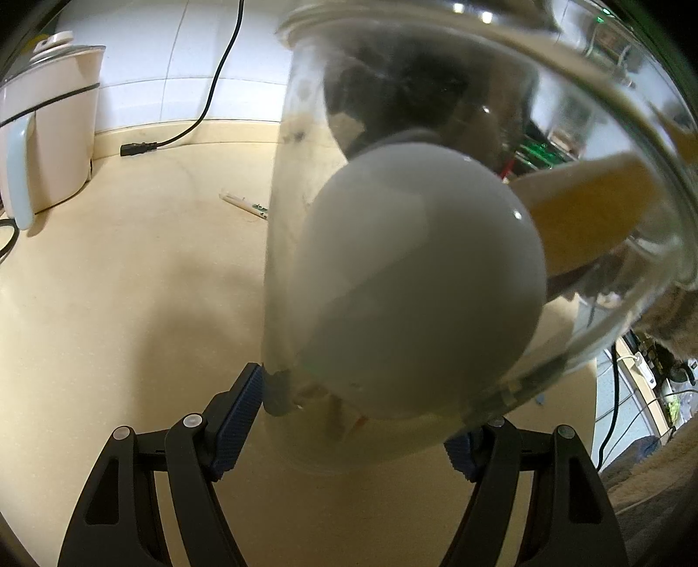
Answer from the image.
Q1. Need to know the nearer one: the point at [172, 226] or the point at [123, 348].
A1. the point at [123, 348]

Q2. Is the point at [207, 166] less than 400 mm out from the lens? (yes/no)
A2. yes

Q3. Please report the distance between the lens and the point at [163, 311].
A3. around 145 mm

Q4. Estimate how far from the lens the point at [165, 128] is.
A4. around 301 mm

